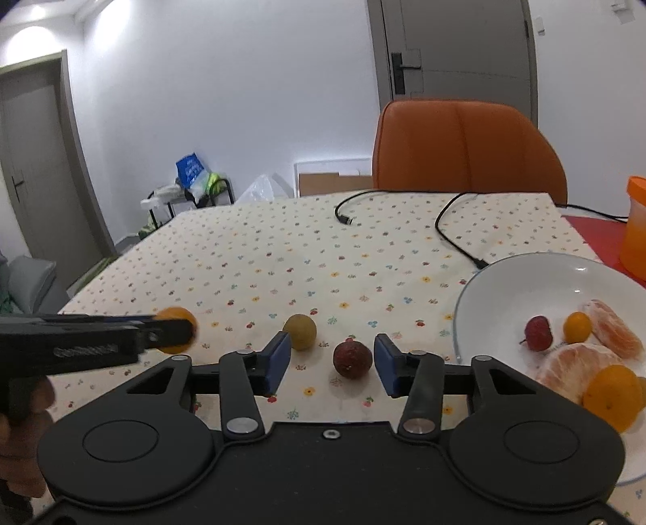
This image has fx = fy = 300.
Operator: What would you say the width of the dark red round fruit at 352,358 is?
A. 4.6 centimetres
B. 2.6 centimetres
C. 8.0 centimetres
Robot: B
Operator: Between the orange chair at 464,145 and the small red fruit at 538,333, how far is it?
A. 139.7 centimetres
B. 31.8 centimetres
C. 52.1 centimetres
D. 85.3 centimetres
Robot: C
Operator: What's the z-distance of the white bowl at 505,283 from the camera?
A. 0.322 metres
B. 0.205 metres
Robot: B
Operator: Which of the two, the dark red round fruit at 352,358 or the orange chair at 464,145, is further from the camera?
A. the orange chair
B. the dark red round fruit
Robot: A
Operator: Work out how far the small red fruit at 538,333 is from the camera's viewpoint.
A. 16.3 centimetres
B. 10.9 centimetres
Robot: A
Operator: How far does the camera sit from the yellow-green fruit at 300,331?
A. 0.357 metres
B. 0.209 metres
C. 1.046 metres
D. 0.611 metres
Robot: B
